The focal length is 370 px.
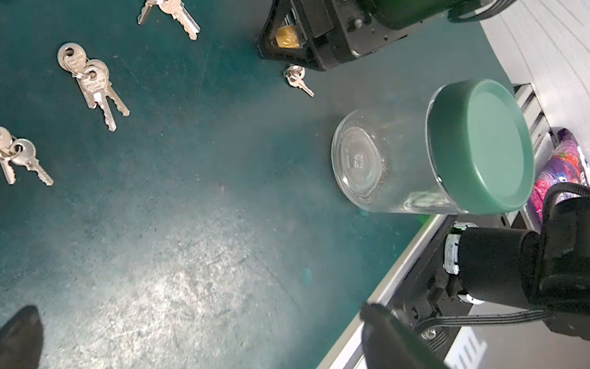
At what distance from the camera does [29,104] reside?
17.8cm

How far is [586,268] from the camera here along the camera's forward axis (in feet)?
1.054

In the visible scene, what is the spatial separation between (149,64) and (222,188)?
0.316 ft

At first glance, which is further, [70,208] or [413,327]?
[413,327]

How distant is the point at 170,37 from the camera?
9.39 inches

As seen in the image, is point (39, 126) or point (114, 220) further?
point (114, 220)

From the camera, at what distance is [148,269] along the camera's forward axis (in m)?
0.224

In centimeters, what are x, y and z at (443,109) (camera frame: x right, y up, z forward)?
(9.0, 4.7, 26.1)

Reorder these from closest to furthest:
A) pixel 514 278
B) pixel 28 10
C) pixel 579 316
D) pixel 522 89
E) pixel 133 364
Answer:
1. pixel 28 10
2. pixel 133 364
3. pixel 579 316
4. pixel 514 278
5. pixel 522 89

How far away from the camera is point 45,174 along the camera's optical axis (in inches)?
7.13

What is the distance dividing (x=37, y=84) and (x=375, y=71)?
30.8 cm

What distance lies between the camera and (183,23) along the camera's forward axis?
24.3 centimetres

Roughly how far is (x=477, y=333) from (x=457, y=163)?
0.252m

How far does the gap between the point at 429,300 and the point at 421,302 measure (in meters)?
0.010

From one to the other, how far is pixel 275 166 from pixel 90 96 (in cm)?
14.8

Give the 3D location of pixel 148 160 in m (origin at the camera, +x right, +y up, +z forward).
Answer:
(-0.095, 0.014, 0.225)

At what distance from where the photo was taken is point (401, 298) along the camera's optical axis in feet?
1.225

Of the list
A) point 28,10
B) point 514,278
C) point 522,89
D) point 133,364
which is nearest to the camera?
point 28,10

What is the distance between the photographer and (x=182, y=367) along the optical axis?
23.7cm

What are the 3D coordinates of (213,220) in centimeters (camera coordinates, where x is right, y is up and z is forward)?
(-5.7, -2.3, 25.6)

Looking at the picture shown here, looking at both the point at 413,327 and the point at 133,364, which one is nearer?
the point at 133,364

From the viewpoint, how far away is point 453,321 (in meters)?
0.385

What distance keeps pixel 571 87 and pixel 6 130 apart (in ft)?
2.196
